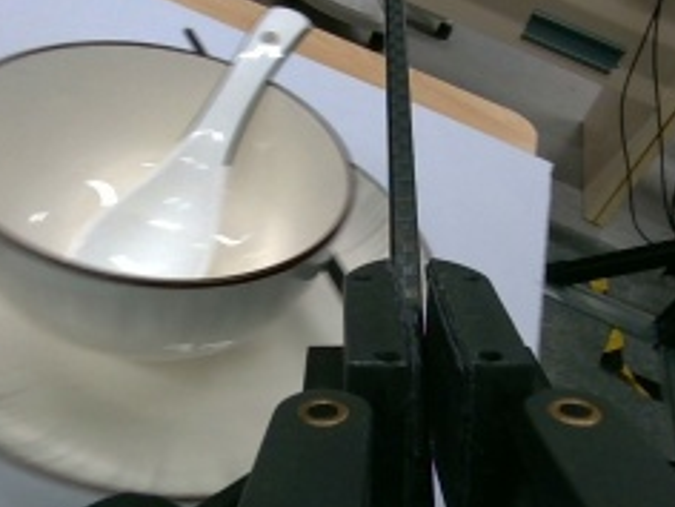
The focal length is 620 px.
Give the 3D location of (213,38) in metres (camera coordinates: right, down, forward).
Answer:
(-0.075, -0.130, 0.385)

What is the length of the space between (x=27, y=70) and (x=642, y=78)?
1.29 m

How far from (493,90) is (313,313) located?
1.79 m

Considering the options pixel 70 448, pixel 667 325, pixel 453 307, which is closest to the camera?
pixel 453 307

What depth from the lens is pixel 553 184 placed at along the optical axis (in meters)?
1.58

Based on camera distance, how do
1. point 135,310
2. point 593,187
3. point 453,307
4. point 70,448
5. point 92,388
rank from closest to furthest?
point 453,307
point 135,310
point 70,448
point 92,388
point 593,187

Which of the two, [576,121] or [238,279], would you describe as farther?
[576,121]

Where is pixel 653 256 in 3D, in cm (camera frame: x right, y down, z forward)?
(60.5, 0.6, 116.9)

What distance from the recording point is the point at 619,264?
1.20m

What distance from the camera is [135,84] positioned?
0.717 ft

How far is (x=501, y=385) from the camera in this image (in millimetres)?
74

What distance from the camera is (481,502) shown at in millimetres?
77

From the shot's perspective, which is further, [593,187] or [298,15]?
[593,187]

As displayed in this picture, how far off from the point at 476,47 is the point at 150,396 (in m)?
2.10

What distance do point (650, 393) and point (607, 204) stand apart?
0.51 m

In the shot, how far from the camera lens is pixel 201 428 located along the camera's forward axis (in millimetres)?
194

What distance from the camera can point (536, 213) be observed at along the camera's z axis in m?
0.34

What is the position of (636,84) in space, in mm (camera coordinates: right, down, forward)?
(608, -343, 1252)

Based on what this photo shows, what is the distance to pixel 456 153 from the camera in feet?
1.20

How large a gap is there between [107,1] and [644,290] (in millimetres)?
1289

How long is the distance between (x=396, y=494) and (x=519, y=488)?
0.60 inches

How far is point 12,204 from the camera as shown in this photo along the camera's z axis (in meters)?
0.19
